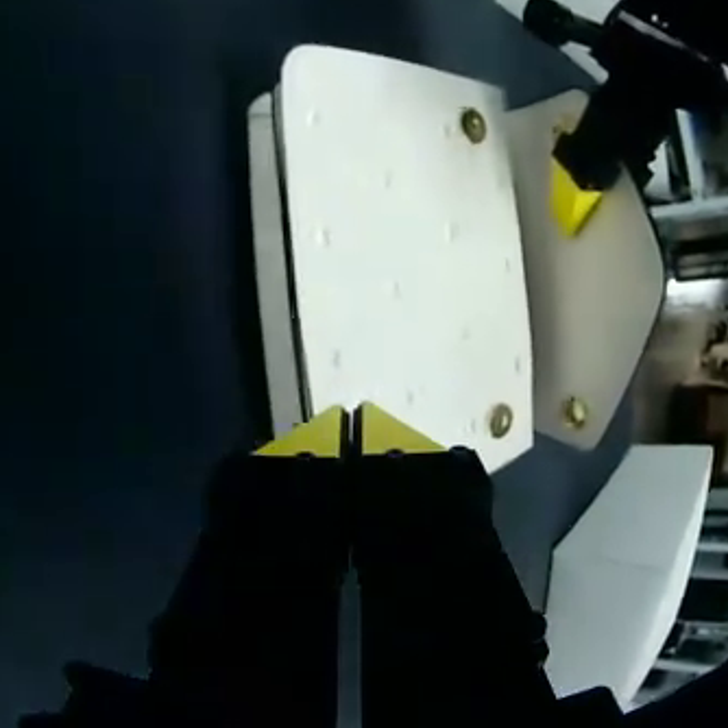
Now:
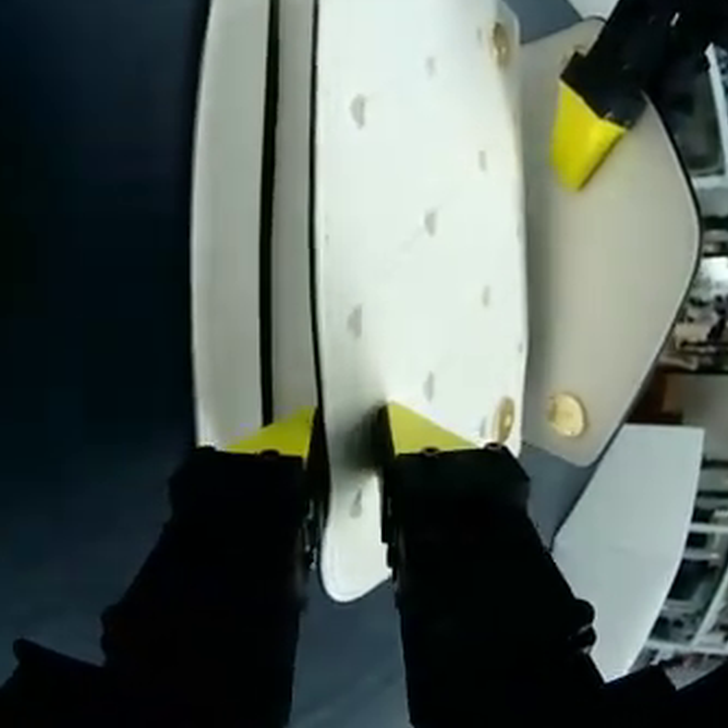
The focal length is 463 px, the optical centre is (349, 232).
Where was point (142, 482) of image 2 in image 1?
[168, 459]
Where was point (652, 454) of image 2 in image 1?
[655, 472]
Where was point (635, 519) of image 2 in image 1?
[636, 535]
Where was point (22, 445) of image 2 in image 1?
[88, 428]
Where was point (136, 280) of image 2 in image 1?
[166, 321]
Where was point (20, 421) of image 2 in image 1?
[87, 412]
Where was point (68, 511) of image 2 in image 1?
[115, 476]
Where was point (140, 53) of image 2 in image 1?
[163, 166]
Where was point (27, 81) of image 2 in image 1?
[87, 192]
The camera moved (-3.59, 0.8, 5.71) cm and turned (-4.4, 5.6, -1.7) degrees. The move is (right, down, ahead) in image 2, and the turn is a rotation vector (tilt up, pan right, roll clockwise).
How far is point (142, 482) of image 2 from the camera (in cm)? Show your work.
Same point in image 1: (168, 459)
Lens distortion: too large to triangulate
Estimated depth ≈ 11.3 cm
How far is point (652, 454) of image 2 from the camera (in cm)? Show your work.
Same point in image 1: (655, 472)
Lens distortion: too large to triangulate
Estimated depth ≈ 47.5 cm
